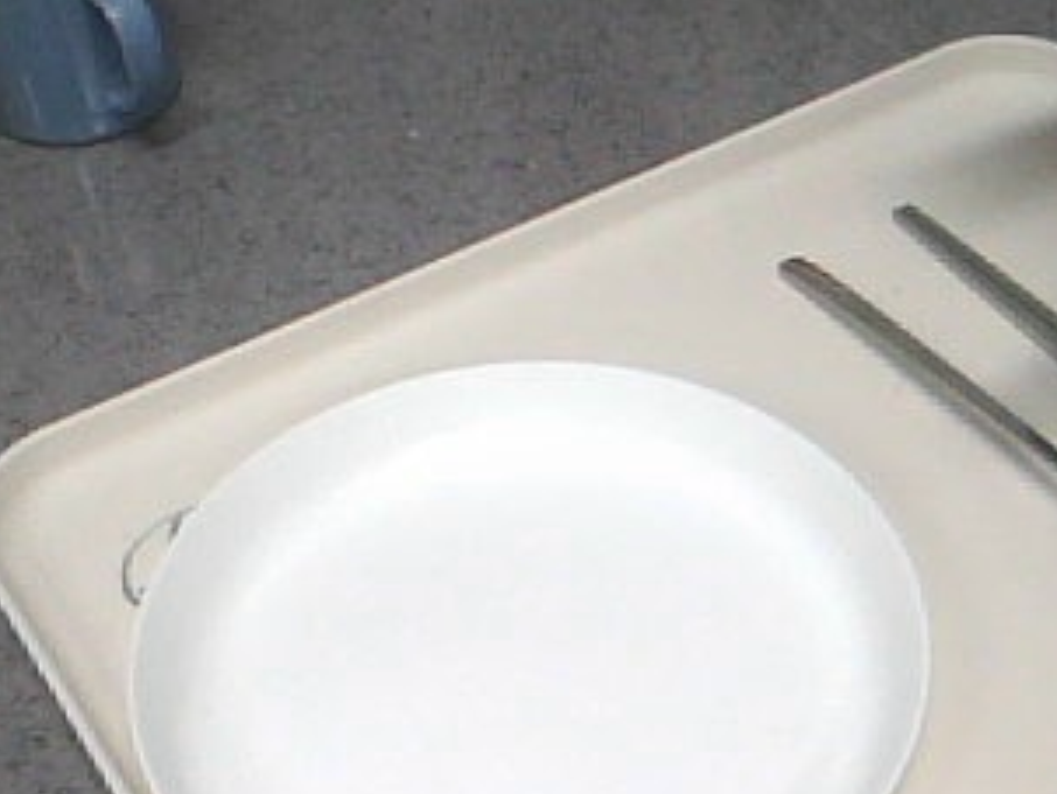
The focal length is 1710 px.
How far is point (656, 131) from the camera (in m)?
0.559
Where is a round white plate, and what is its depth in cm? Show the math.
Position in the image: (537, 655)
Edges: (134, 675), (925, 675)
Apparent size = 925 - 134 = 791 px
True size ≈ 18.1 cm
Distance from the camera = focal length · true size / apparent size = 1710 · 18.1 / 791 = 39.1 cm
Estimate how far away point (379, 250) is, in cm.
52.4
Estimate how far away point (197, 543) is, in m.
0.421
